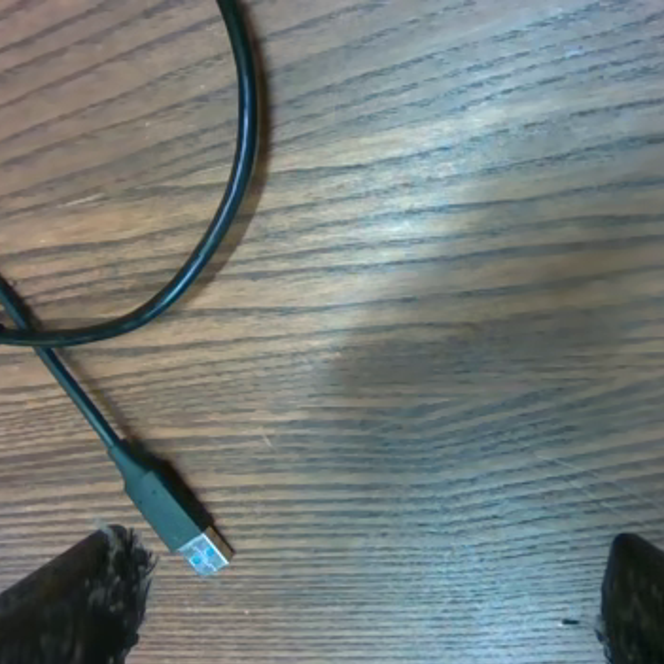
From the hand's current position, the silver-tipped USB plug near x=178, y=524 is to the left.
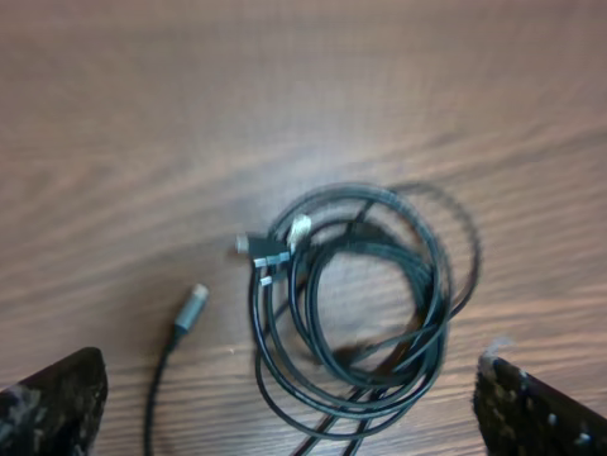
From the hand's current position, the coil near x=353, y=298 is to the right.
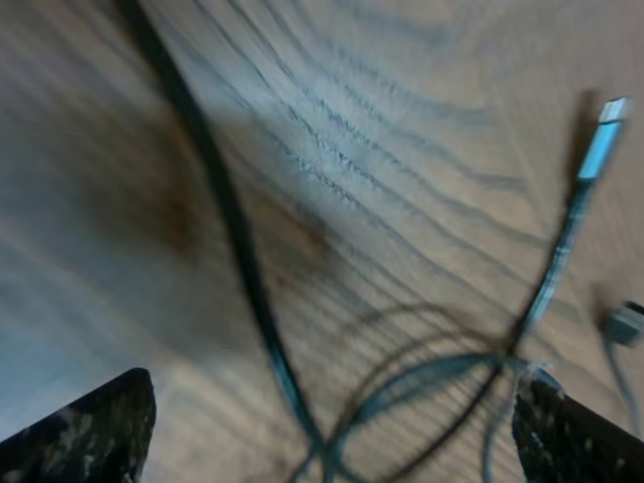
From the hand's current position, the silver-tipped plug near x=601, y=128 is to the right.
